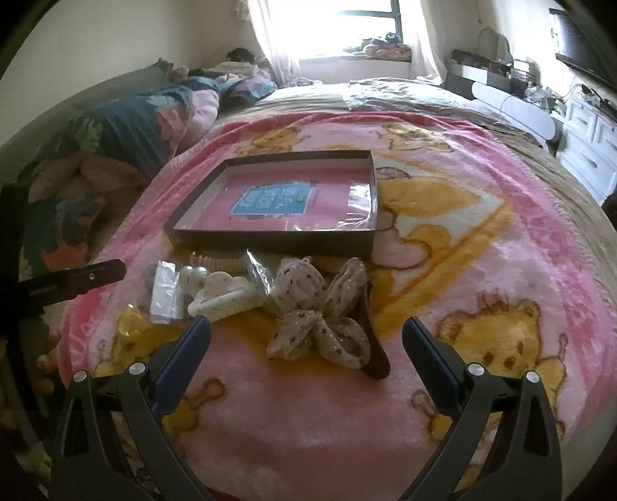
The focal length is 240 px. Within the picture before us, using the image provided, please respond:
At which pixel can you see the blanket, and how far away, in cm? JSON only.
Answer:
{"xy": [481, 239], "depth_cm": 25.4}

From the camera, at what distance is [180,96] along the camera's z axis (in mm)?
544

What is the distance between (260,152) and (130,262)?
392mm

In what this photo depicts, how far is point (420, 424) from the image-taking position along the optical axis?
0.435ft

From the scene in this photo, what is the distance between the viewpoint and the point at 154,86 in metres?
1.243

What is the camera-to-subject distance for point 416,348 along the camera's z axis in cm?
9.5

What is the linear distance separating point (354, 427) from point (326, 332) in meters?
0.084

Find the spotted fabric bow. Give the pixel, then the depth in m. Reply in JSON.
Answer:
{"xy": [319, 312], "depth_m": 0.199}

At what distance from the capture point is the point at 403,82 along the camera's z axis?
1.252 meters

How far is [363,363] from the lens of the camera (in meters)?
0.164

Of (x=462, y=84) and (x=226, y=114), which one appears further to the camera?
(x=462, y=84)

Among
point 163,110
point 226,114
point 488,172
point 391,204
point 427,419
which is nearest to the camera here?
point 427,419

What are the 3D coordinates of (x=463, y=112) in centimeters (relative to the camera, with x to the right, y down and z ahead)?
(60.2, -54.0, 63.5)

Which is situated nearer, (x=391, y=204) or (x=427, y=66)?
(x=391, y=204)

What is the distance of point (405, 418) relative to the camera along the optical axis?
0.139 metres

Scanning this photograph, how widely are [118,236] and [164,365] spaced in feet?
1.634

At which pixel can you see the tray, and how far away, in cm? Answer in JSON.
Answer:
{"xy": [269, 240], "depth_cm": 27.3}

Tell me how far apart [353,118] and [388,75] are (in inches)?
91.43

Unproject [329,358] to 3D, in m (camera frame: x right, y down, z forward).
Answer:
(0.018, 0.083, 0.173)

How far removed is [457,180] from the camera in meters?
0.352
